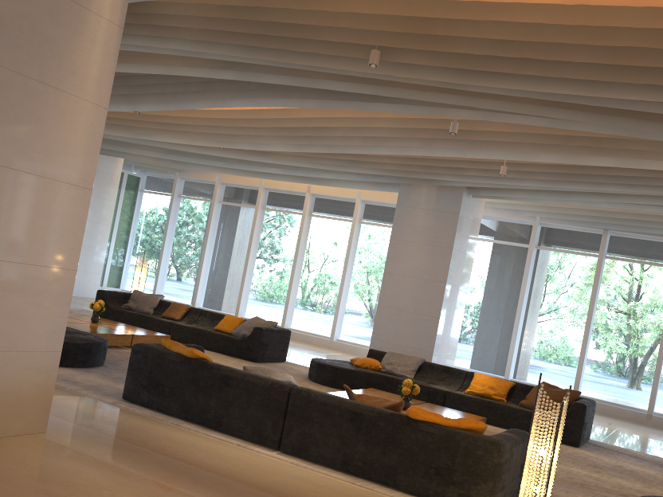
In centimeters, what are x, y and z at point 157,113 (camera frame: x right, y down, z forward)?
(-304, -236, 1270)

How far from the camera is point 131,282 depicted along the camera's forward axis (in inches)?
772

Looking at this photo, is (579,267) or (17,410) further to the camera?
(579,267)

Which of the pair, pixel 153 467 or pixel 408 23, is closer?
pixel 153 467

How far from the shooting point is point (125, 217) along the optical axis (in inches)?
758

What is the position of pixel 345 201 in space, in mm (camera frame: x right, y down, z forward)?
(334, -1108, 16679)

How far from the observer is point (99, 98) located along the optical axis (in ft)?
17.9

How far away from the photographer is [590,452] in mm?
8613

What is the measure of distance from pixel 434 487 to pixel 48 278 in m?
3.26

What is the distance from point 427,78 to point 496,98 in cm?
88

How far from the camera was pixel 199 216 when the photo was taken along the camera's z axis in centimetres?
1875

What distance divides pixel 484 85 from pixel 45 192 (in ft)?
12.3

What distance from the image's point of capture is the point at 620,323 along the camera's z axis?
526 inches

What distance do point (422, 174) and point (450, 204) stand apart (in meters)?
1.06

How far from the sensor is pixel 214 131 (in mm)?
12400

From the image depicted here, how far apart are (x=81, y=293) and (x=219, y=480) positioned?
13862 millimetres

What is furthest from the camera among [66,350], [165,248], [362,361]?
[165,248]

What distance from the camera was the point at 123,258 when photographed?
19.4m

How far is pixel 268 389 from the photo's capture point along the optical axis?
608 cm

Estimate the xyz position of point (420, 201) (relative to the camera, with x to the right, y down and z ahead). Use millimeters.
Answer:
(1618, -845, 12840)

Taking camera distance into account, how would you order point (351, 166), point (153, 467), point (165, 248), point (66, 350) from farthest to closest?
1. point (165, 248)
2. point (351, 166)
3. point (66, 350)
4. point (153, 467)

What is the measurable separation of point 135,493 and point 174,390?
2.18 meters

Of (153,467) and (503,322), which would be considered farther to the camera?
(503,322)
